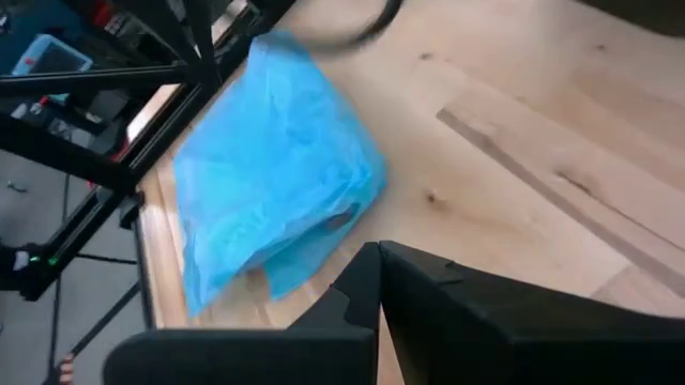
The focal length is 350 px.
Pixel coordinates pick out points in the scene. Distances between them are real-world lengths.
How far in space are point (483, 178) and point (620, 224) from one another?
0.269ft

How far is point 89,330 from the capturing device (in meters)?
1.920

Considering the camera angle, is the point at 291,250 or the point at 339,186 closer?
the point at 339,186

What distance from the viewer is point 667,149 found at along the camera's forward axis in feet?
0.631

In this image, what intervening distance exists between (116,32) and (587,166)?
2.583 metres

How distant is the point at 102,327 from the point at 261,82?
2.110 meters

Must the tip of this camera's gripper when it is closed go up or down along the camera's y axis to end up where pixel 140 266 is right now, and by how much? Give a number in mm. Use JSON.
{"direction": "down", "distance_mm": 77}

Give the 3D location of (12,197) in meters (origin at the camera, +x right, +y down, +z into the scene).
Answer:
(-3.441, 0.030, 3.558)

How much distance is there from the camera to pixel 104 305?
6.369ft

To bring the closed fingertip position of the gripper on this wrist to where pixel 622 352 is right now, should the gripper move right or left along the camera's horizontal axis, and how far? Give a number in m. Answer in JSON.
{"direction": "right", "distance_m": 0.017}

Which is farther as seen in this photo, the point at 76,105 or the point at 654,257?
the point at 76,105

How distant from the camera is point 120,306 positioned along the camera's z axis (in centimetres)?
184.3

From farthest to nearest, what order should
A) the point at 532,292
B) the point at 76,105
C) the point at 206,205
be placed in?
the point at 76,105
the point at 206,205
the point at 532,292

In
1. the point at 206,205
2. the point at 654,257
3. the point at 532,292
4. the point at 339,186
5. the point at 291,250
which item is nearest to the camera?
the point at 532,292

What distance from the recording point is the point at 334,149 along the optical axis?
0.289 m

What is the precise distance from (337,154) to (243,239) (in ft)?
0.374

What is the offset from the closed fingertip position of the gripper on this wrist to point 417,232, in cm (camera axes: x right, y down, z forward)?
(4.4, 1.0, 14.7)

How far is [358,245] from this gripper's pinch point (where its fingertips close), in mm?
172

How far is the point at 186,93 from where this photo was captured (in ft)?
1.740

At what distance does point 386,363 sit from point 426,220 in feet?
0.335

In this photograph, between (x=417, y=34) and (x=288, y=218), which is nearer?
(x=288, y=218)

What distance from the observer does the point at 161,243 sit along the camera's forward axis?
17.55 inches

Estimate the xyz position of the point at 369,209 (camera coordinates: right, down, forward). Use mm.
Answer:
(21, 12, 288)

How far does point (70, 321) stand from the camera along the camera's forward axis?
2.080 m

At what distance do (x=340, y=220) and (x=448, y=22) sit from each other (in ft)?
0.680

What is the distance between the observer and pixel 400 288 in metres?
0.073

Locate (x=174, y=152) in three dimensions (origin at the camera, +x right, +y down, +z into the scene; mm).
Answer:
(-254, -63, 517)
